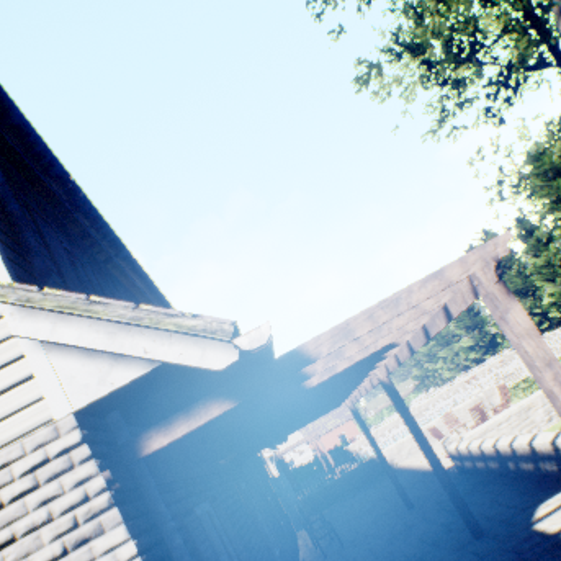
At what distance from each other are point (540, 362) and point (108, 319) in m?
3.10

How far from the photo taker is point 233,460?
10.4 meters

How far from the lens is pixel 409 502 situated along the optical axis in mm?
12184

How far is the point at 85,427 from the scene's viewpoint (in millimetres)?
3575

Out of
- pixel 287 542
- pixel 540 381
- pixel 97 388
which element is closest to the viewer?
pixel 97 388

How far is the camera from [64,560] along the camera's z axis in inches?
125

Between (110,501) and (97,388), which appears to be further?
(97,388)

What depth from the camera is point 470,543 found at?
7.64 meters

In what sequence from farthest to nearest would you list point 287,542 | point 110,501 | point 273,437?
point 287,542
point 273,437
point 110,501

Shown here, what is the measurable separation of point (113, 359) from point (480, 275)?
9.09 feet

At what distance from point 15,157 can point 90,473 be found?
400cm

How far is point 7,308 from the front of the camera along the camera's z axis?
3.64 m

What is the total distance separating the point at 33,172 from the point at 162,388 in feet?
11.5

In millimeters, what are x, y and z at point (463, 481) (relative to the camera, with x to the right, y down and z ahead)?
(4391, 4837, 11937)

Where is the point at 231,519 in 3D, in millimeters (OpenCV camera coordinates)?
(-692, 3367, 7011)

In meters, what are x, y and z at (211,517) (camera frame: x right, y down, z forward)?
(-0.83, 2.85, 5.99)

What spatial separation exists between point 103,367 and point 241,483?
767 cm

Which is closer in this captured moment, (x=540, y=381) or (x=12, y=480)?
(x=12, y=480)

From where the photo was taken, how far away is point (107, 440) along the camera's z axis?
3.85 meters

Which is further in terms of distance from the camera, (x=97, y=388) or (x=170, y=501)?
(x=170, y=501)

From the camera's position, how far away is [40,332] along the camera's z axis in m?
3.58

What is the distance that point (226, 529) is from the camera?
20.1 feet

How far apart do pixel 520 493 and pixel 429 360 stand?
6851cm
